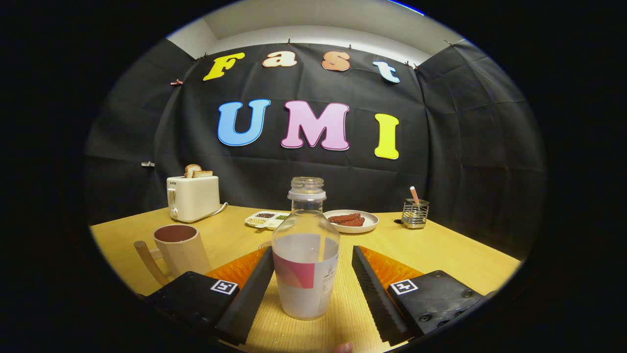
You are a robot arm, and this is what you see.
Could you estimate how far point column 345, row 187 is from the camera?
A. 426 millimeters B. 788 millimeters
B
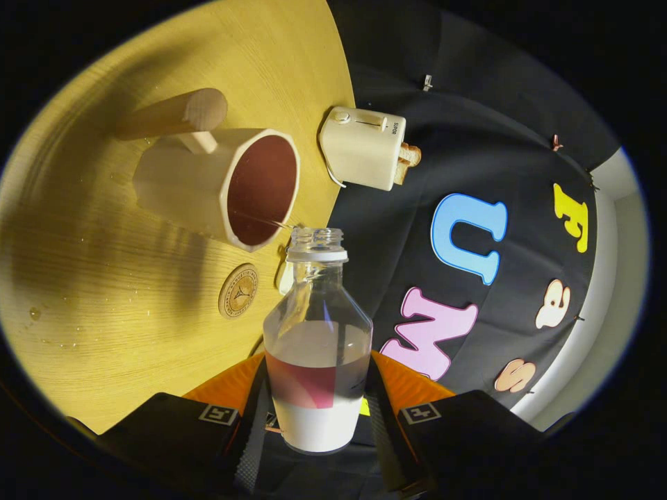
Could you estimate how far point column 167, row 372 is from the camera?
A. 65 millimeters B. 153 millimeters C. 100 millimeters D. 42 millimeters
B
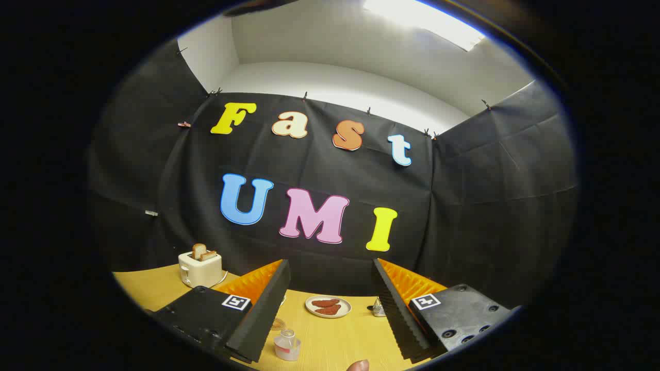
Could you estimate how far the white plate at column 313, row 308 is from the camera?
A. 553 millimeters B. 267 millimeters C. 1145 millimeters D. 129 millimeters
A
